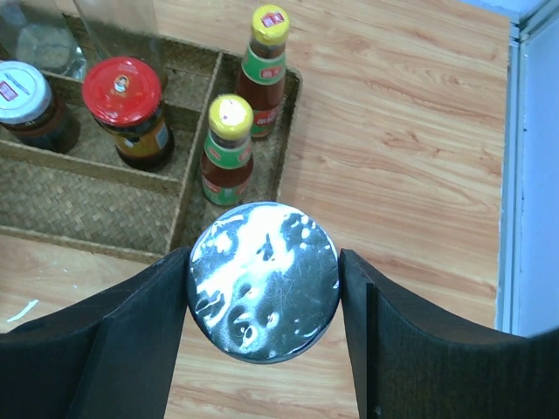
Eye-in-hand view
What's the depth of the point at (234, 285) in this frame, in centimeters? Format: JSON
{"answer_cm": 13.1}

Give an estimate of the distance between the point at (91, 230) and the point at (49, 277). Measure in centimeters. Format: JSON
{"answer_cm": 6.5}

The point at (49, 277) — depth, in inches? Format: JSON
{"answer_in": 16.0}

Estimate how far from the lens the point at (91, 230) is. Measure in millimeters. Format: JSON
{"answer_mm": 424}

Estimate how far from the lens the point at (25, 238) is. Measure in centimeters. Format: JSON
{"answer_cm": 40.4}

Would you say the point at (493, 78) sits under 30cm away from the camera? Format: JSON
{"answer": false}

